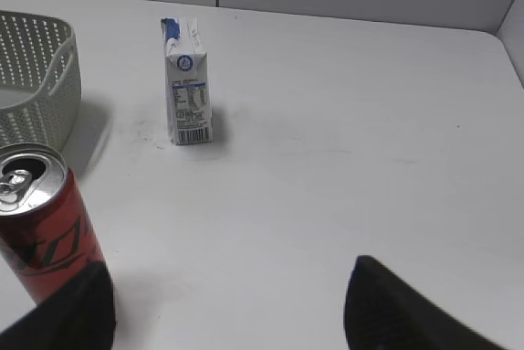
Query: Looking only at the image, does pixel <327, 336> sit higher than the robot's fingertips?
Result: No.
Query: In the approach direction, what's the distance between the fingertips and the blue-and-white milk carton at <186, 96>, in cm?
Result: Looks like 34.2 centimetres.
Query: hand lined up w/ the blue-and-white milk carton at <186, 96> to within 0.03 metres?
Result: no
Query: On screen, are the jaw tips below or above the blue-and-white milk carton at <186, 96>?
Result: The jaw tips appear below the blue-and-white milk carton at <186, 96> in the frame.
